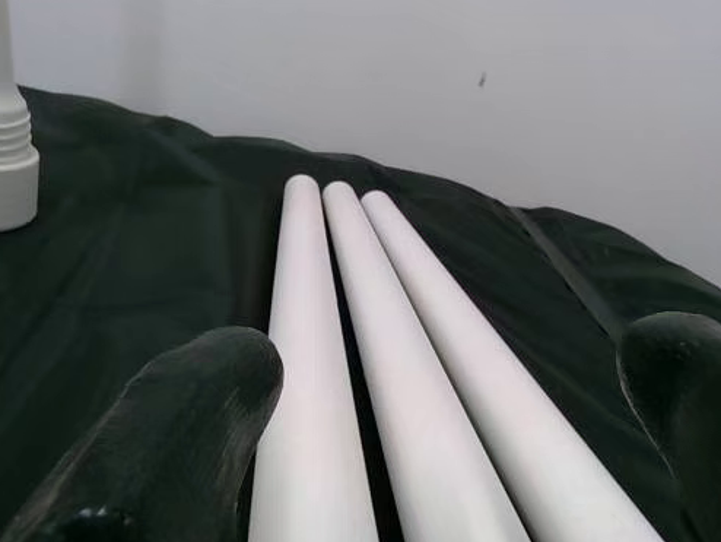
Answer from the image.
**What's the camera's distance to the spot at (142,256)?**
About 30.2 cm from the camera.

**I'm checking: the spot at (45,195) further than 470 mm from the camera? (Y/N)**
N.

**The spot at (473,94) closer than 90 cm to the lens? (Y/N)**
Y.

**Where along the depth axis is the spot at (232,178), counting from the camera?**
40.9 cm or so.

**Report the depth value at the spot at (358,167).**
It's about 49.2 cm away.

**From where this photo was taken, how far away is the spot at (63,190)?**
Roughly 35.1 cm from the viewpoint.

